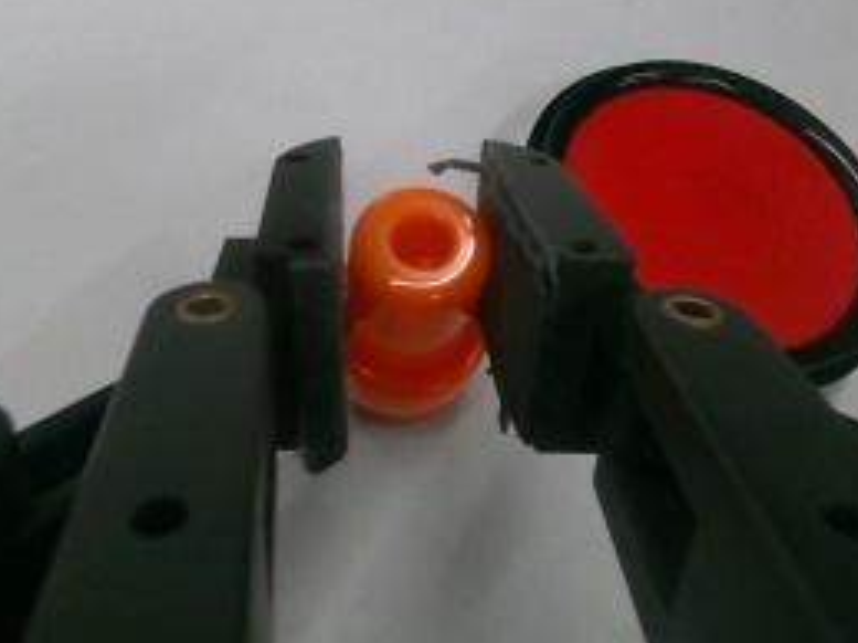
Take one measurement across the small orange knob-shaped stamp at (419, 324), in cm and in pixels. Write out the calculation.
Actual size ≈ 3.4 cm
Edge pixels: (419, 190), (419, 419)
Size in pixels = 419 − 190 = 229 px
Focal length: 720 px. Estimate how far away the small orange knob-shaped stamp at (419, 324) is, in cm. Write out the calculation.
Distance from the camera = focal length × actual size ÷ size in pixels = 720 × 3.4 ÷ 229 = 10.7 cm
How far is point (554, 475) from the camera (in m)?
0.11
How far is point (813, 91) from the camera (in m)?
0.16
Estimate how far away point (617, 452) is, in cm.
8.1
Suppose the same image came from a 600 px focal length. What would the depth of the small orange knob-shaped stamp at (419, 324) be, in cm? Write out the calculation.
Distance from the camera = focal length × actual size ÷ size in pixels = 600 × 3.4 ÷ 229 = 8.9 cm
